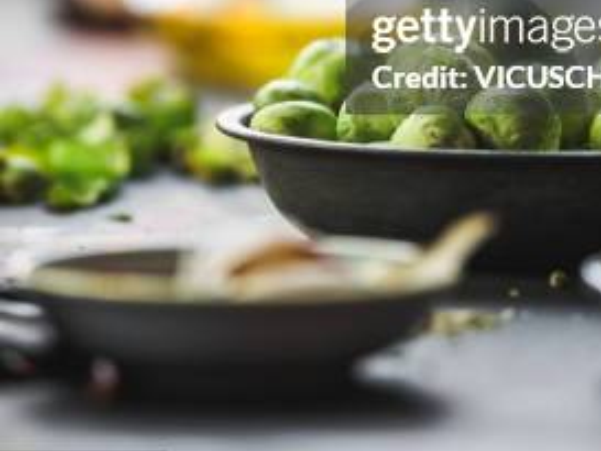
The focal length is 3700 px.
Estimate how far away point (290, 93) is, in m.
1.372
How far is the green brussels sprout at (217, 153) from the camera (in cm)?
167.3
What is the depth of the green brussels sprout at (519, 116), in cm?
130.5
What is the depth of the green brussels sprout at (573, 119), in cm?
132.3
